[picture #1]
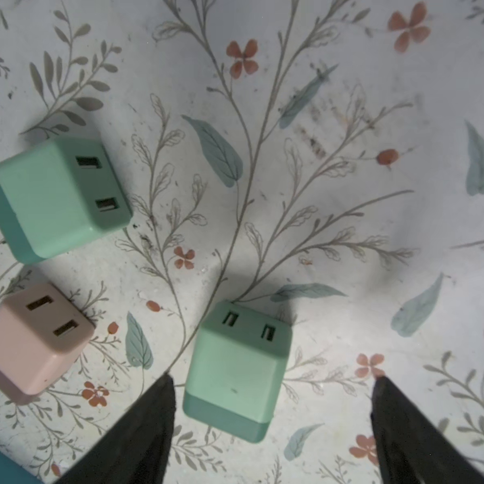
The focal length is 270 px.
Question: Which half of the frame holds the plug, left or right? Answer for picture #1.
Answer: left

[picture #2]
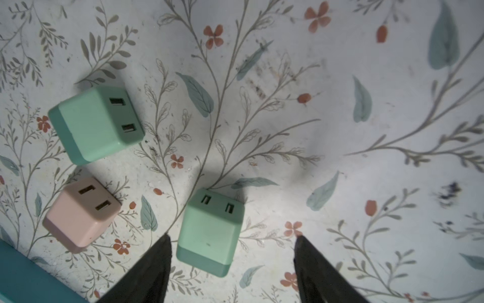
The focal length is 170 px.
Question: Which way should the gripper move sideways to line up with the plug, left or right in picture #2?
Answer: left

